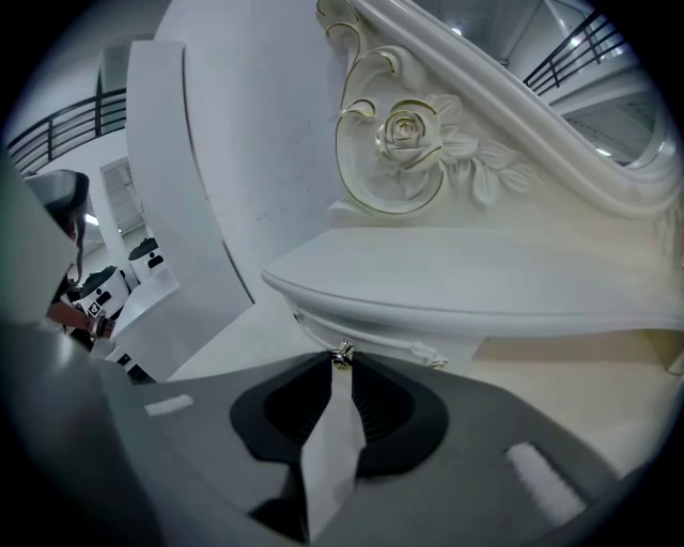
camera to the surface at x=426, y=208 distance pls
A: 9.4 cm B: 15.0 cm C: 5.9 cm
B: 15.0 cm

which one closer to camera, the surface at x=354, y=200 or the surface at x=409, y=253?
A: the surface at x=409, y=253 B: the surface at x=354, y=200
A: the surface at x=409, y=253

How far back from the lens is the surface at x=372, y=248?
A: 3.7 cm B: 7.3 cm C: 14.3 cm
C: 14.3 cm

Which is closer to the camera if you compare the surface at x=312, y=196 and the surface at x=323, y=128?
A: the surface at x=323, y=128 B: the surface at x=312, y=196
A: the surface at x=323, y=128

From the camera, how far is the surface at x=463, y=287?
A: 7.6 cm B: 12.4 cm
A: 7.6 cm

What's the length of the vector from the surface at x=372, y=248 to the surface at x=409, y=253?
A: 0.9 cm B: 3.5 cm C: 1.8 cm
B: 3.5 cm

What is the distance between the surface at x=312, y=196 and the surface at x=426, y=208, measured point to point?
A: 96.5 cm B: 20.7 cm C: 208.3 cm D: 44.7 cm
B: 20.7 cm

